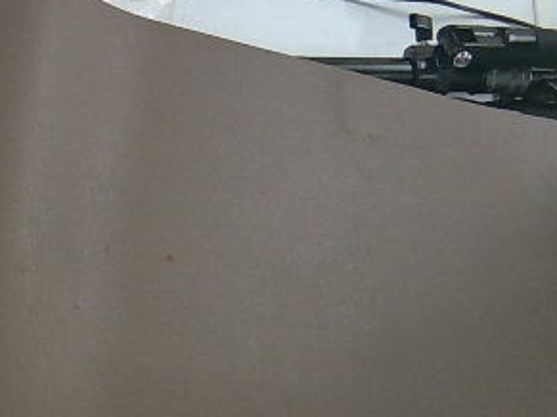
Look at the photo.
i need the depth for point [152, 337]
Use meters. Digits only. Answer: 0.346
For this image, determine the depth of point [295, 354]. Use meters. Digits only. Answer: 0.369
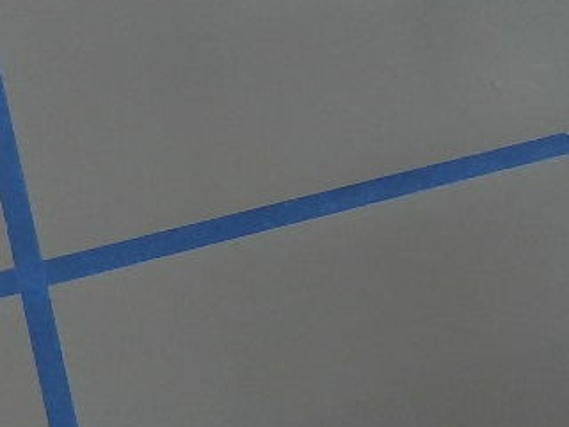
i need the depth for point [297, 48]
Use meters. Digits only. Answer: 0.354
For this image, determine the depth of point [338, 232]. Use meters. Digits only. Answer: 0.351
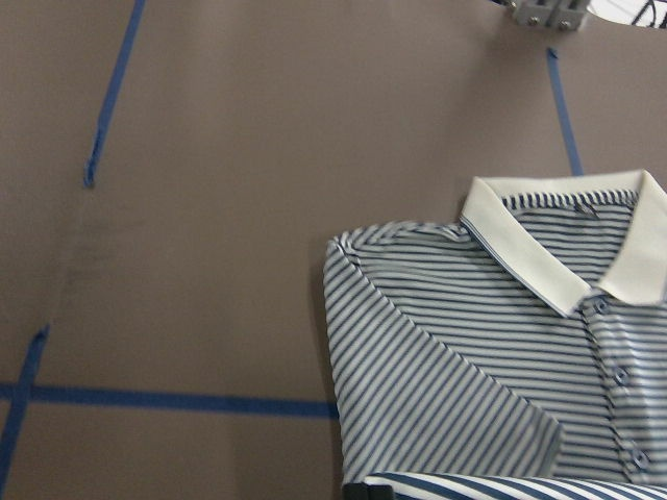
i need the depth for point [248, 145]
Use meters. Digits only. Answer: 0.399
For this image, determine the depth of point [60, 85]. Use meters. Digits only. Answer: 0.408
